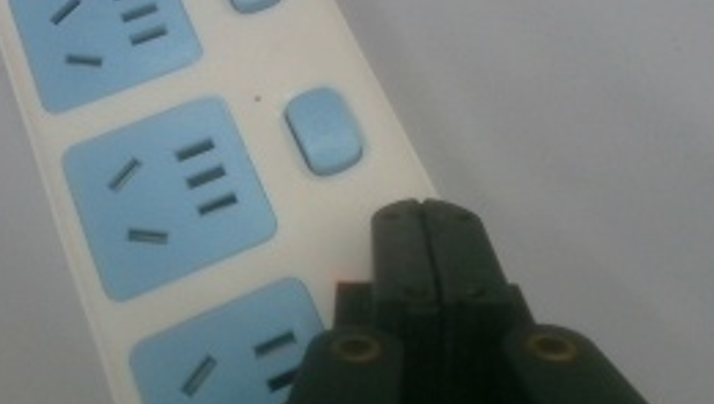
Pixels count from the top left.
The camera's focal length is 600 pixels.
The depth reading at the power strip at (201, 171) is 5 inches.
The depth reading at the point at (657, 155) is 6 inches.
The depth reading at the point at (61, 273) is 6 inches.
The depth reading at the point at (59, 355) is 5 inches.
